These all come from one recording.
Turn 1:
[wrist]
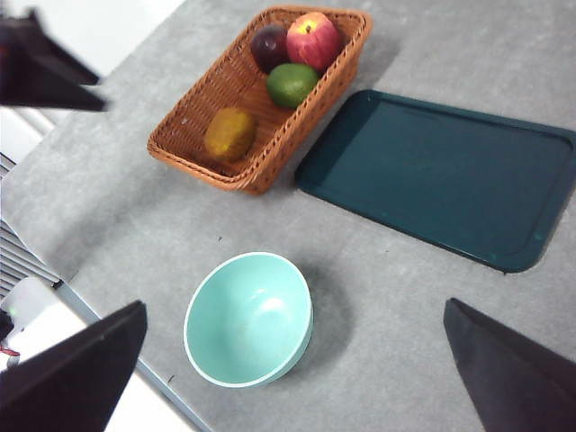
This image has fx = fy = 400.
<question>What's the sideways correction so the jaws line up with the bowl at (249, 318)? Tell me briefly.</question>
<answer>Probably 46 millimeters left.</answer>
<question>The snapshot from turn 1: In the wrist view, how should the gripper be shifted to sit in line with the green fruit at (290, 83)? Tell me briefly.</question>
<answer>Jog 6 millimeters left and 42 millimeters up.</answer>
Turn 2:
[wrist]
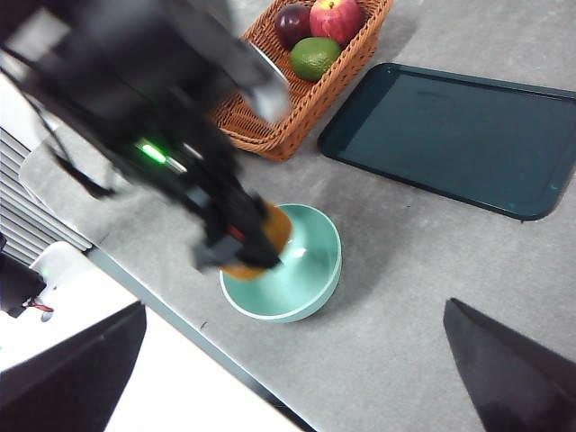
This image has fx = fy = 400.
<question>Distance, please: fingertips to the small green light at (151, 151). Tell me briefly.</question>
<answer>Estimated at 157 millimeters.</answer>
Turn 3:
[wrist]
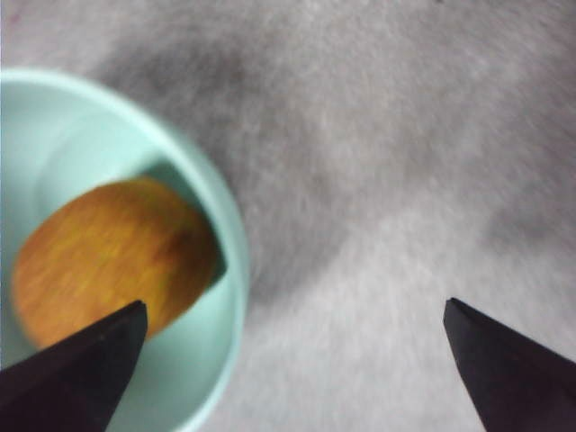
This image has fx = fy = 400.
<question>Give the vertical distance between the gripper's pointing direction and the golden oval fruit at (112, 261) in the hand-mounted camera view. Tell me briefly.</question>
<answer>You need 14 millimeters up.</answer>
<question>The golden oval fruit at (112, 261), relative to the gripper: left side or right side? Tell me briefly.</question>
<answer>Easy: left.</answer>
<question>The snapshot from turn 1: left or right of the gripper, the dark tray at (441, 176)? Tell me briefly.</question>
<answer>Hmm, right.</answer>
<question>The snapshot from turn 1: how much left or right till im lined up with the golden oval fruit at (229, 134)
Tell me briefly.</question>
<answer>It's 79 millimeters left.</answer>
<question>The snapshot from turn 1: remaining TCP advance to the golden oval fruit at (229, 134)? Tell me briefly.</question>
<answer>Estimated 391 millimeters.</answer>
